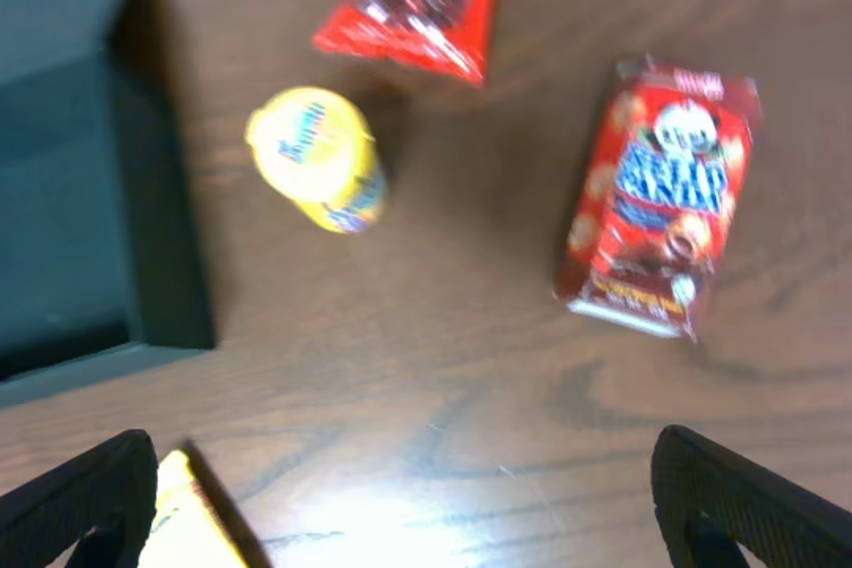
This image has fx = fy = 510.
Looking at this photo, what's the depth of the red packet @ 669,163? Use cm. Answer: approximately 27.1 cm
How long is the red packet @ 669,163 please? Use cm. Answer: approximately 14.2 cm
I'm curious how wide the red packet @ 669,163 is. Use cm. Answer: approximately 7.7 cm
